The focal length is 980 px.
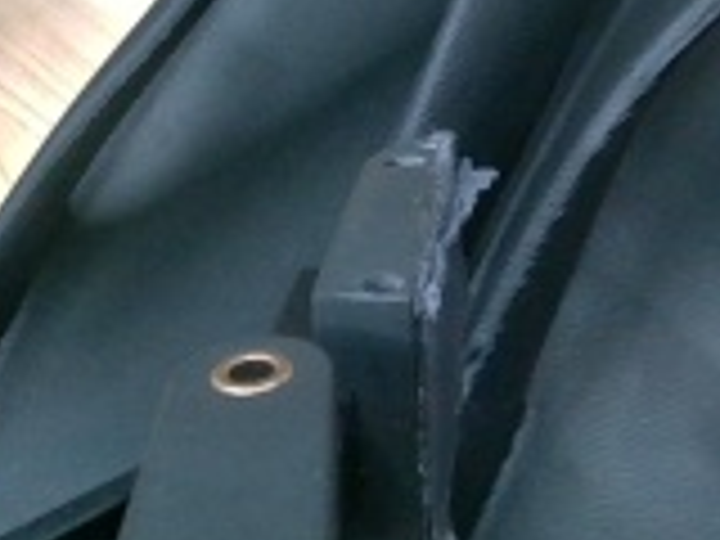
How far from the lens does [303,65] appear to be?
0.195m

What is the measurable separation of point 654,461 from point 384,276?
0.086 meters

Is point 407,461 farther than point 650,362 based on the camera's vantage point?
No

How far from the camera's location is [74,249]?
0.202m

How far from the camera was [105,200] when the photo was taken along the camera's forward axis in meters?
0.204

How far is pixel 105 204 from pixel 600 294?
0.330ft

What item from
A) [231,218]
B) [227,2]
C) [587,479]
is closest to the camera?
[587,479]

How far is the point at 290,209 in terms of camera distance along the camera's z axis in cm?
18.3

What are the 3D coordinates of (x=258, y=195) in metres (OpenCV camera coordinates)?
(-0.018, -0.014, 0.188)

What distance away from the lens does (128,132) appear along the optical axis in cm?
20.8

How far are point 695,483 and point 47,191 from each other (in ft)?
0.452

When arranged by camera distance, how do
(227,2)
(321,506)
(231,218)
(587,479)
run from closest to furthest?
(321,506) < (587,479) < (231,218) < (227,2)

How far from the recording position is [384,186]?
0.092m

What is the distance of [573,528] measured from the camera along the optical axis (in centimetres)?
15.1

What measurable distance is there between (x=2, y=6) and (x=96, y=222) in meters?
0.124

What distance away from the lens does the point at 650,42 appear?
12.2 cm

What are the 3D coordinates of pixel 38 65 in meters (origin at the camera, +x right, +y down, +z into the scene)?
(-0.085, -0.056, 0.275)

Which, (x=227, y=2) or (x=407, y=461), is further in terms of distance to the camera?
(x=227, y=2)

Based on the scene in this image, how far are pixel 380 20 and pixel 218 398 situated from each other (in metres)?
0.133

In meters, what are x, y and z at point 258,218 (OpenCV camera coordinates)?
(-0.018, -0.010, 0.186)

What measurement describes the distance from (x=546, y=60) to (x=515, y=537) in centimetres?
7.5

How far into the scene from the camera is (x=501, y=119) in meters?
0.146

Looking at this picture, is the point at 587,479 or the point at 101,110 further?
the point at 101,110
